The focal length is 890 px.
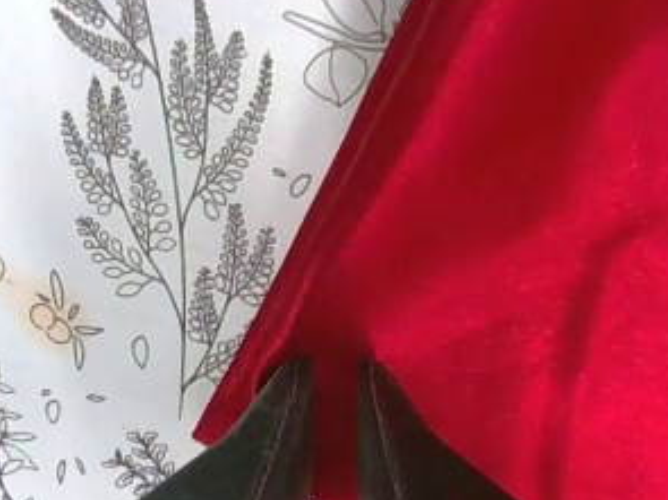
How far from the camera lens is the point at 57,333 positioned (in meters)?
0.163

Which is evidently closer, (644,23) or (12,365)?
(644,23)

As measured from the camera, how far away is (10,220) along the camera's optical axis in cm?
15.5

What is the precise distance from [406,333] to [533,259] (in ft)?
0.078

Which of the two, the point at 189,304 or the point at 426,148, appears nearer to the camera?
the point at 426,148

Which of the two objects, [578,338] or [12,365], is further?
[12,365]

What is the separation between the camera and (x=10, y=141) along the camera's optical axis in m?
0.149

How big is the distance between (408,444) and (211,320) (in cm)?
6.2

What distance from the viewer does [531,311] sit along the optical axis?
0.466 ft

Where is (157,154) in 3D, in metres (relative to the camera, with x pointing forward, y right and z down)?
(0.147, -0.029, -0.016)

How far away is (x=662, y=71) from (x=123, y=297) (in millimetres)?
96

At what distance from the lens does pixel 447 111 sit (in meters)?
0.128

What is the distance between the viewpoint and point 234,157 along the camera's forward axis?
0.145m

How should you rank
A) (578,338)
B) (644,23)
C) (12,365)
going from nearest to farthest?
(644,23)
(578,338)
(12,365)

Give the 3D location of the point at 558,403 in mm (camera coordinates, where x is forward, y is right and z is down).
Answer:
(148, 38, 26)

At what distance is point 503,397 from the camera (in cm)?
14.9

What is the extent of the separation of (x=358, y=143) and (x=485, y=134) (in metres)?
0.020

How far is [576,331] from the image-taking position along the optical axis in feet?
0.468

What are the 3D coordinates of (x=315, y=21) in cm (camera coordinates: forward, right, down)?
(13.5, -0.3, -3.4)

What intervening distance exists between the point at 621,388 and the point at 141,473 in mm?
92

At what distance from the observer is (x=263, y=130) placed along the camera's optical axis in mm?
143

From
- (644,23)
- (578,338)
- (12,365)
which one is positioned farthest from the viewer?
(12,365)

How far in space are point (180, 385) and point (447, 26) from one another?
0.268ft
